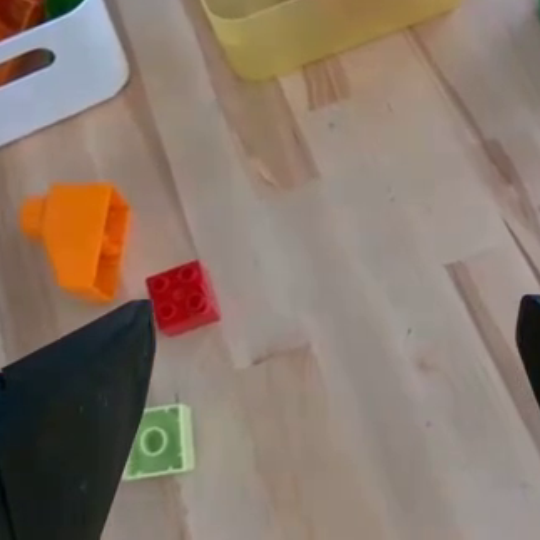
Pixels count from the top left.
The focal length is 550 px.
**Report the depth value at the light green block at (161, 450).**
Approx. 26.5 cm

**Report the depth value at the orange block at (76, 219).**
Approx. 30.4 cm

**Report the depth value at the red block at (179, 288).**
Approx. 29.8 cm

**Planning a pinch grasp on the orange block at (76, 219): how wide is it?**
Approx. 5.8 cm

